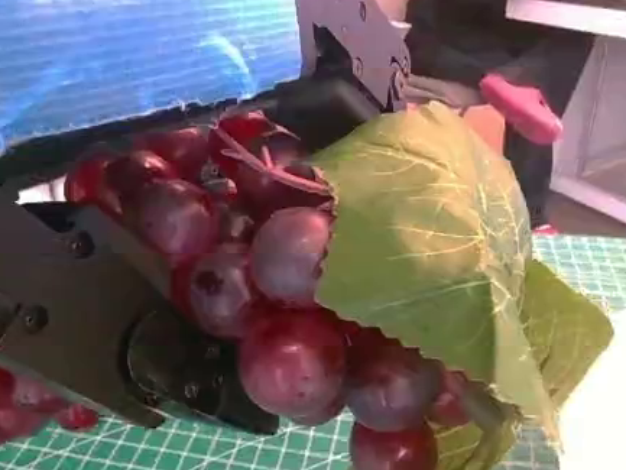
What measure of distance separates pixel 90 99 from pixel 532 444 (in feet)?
0.751

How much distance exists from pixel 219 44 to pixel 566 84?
1737 millimetres

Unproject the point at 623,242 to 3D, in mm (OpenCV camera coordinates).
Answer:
(200, 4, 366)

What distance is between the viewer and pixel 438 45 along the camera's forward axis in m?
1.649

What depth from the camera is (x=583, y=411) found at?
0.603ft

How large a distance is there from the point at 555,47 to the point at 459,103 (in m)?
0.337

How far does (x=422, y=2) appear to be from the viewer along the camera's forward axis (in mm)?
1577

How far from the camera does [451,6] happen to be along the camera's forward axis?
4.990ft

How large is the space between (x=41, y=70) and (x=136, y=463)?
20.2 cm

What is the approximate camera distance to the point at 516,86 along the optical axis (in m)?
1.636

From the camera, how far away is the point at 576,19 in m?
1.354

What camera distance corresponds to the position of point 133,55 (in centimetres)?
6.2

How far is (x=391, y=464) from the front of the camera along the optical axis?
0.319ft

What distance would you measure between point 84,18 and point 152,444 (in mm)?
208

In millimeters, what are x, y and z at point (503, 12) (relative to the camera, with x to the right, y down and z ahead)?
(513, -599, 1500)

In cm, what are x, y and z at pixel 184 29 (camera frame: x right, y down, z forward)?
(-1.5, -2.4, 6.6)

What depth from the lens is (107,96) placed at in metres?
0.061

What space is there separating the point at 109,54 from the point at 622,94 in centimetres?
193.4
